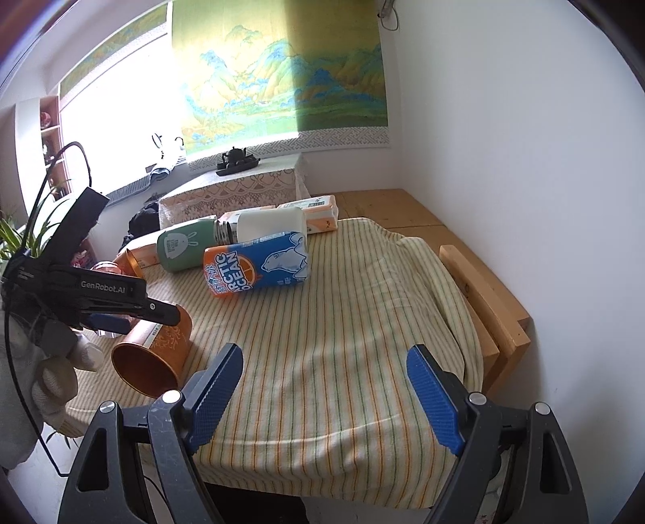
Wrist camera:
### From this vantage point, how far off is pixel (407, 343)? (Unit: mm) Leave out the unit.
212

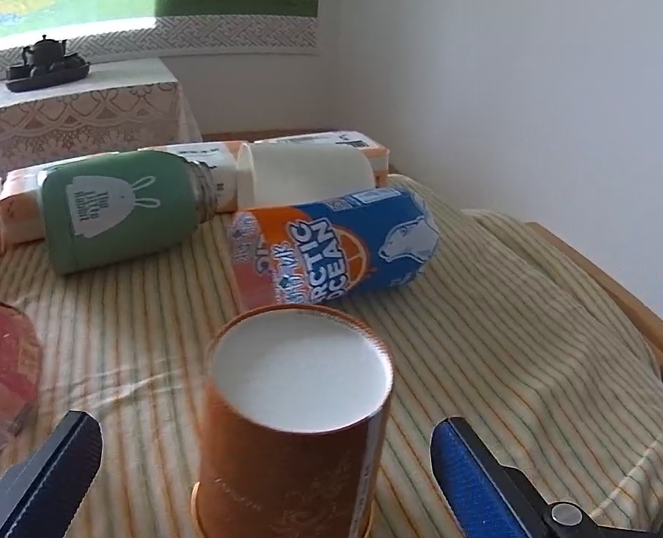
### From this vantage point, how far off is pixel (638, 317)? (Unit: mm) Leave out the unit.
368

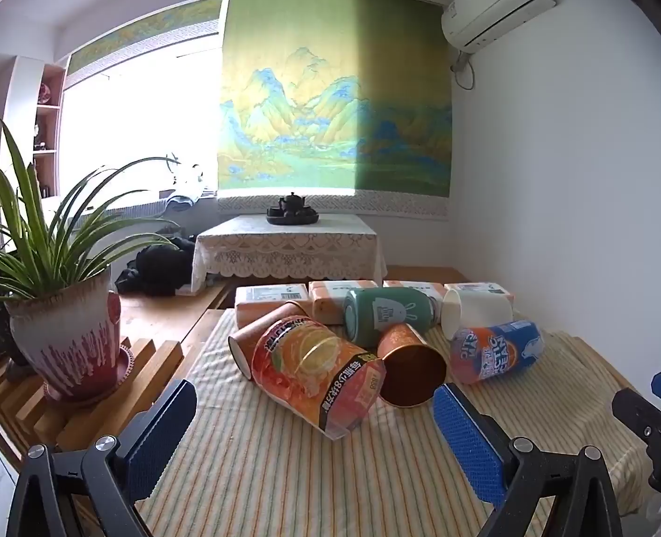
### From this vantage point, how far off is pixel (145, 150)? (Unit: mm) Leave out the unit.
1658

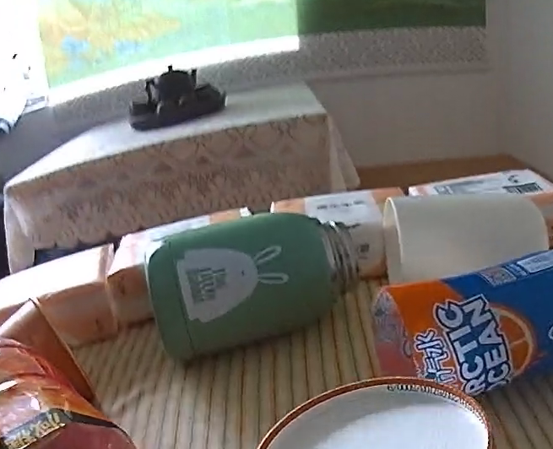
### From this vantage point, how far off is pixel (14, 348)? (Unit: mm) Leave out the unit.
221

